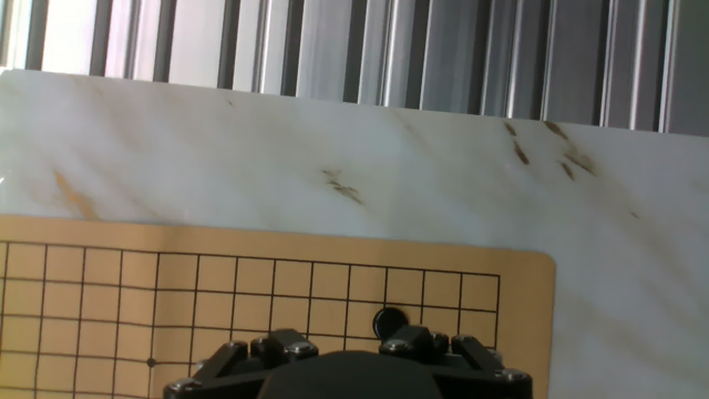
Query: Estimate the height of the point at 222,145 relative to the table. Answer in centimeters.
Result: It's 0.0 cm up.
